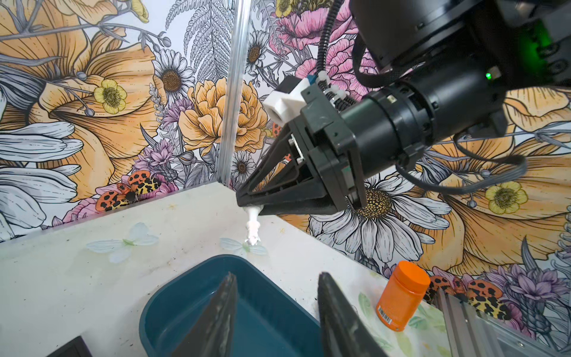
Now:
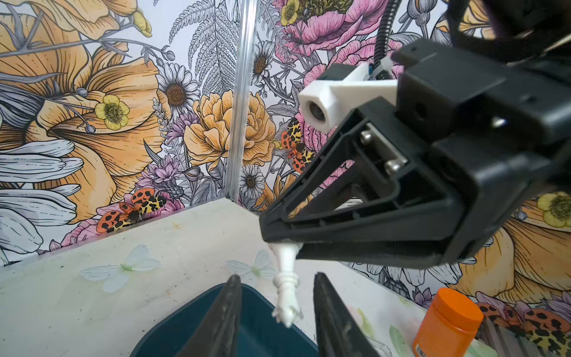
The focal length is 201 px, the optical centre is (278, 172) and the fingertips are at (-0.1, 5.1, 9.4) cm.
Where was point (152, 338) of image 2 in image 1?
[157, 299]
